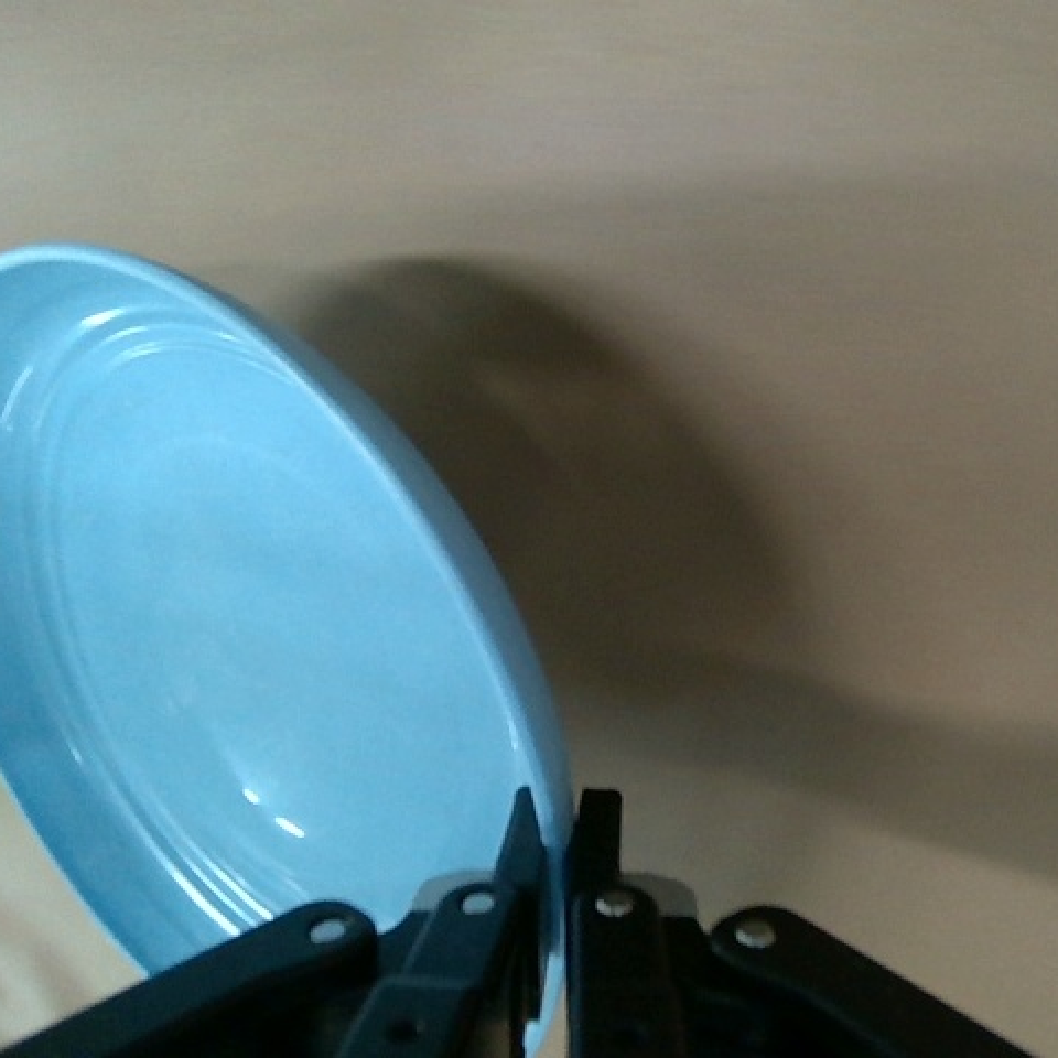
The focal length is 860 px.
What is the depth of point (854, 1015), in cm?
9.4
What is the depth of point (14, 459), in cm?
18.8
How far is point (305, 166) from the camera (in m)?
0.182
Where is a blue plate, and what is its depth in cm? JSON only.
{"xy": [250, 673], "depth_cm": 19.1}
